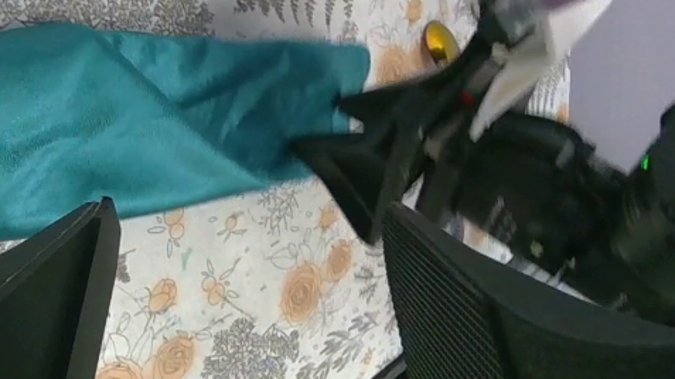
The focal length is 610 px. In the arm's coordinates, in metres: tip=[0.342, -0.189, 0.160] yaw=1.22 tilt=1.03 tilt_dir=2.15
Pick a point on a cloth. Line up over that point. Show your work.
Cloth: at (70, 115)
Where the gripper would land: (30, 155)
Gap right in the image ≈ 0.017 m
Gap up in the image ≈ 0.015 m
Image right, in the arm's axes = (cos(yaw), sin(yaw)) = (cos(1.22), sin(1.22)) = (0.344, 0.939)
Image up, in the arm's axes = (-sin(yaw), cos(yaw)) = (-0.939, 0.344)
Move = gap right · image right + gap up · image up = 0.017 · (0.344, 0.939) + 0.015 · (-0.939, 0.344) = (-0.008, 0.021) m
New position = tip + move = (0.342, -0.189) + (-0.008, 0.021) = (0.334, -0.168) m
Length of the move = √((-0.008)² + 0.021²) = 0.022 m
Lined up to begin with (within 0.02 m)? 0.022 ≥ 0.02, so no
